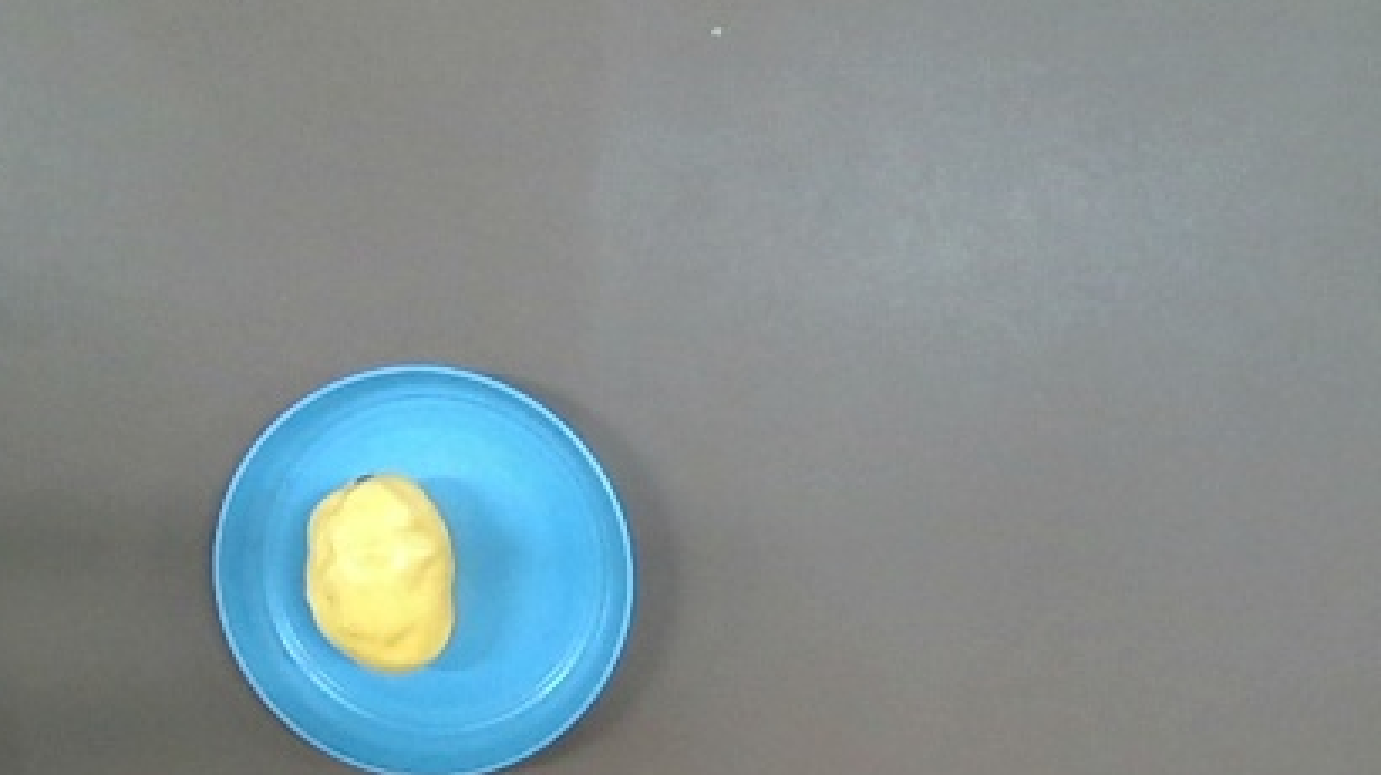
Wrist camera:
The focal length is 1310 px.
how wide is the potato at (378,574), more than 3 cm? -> yes
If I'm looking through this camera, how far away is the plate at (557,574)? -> 62.5 cm
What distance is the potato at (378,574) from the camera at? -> 57.7 cm
